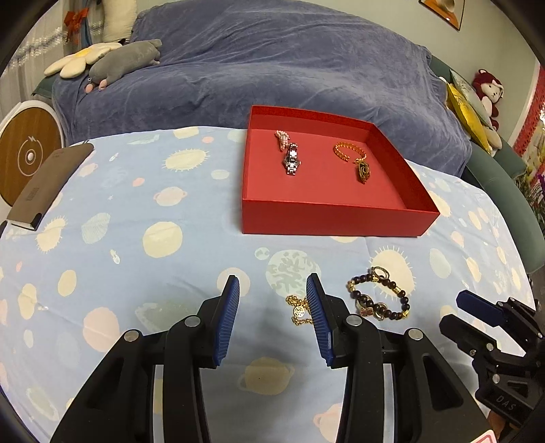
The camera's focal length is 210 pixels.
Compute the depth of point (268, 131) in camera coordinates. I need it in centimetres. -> It's about 35.3 centimetres away.
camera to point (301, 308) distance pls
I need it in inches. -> It's roughly 6.9 inches from the lens.
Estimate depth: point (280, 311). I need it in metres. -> The depth is 0.170 metres.
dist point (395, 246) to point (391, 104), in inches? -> Roughly 32.5 inches.
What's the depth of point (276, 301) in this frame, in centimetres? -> About 17.6 centimetres.
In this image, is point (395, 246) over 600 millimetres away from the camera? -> Nope.
